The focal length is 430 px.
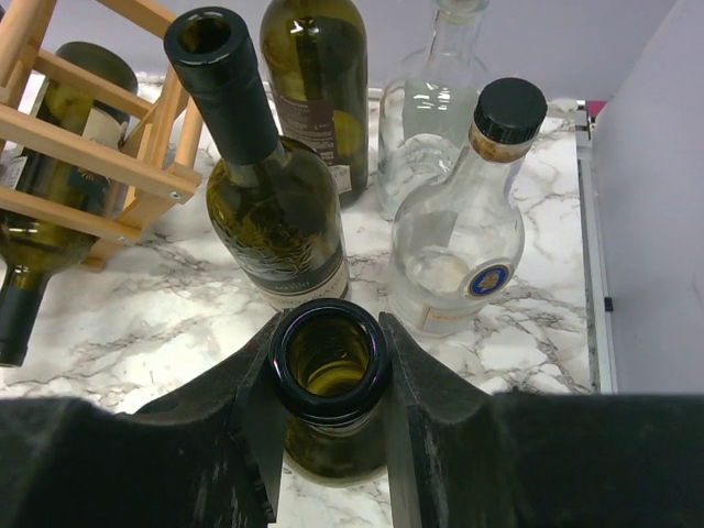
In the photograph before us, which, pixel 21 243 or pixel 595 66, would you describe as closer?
pixel 21 243

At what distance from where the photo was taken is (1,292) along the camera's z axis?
0.332 m

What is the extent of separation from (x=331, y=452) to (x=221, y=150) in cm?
13.5

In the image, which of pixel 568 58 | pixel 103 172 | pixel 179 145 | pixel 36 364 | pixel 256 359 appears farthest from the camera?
pixel 568 58

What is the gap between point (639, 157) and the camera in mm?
423

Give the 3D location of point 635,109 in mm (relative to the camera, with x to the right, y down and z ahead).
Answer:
(290, -164, 442)

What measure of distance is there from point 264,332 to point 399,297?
0.234m

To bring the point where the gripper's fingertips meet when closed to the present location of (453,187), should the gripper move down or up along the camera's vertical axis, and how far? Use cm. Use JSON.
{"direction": "up", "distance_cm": 6.3}

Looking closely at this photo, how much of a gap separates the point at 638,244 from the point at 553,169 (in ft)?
0.381

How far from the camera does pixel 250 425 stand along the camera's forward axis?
0.088m

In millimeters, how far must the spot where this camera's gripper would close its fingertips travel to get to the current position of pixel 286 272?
113

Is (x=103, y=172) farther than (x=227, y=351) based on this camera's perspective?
No

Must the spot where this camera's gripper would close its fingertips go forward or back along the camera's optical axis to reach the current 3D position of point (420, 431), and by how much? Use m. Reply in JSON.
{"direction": "back", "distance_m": 0.084}

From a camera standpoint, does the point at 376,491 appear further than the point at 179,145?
Yes

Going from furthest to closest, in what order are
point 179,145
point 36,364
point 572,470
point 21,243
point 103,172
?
point 36,364 > point 21,243 > point 179,145 > point 103,172 > point 572,470

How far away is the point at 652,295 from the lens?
1.213 ft

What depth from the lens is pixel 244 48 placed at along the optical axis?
0.483 feet

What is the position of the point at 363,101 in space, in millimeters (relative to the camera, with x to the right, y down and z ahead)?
(6, -128, 334)

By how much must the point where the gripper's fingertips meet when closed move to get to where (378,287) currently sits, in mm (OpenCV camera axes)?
(29, 0, 270)

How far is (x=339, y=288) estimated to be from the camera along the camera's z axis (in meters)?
0.330

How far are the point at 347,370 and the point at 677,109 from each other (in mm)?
403

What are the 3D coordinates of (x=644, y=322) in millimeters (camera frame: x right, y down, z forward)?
(255, 49, 376)

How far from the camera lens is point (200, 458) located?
63mm

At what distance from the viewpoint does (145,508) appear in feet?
0.176

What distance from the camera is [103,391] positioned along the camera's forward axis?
0.390 meters

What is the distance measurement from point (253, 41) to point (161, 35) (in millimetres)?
191

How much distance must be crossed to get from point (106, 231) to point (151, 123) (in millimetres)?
110
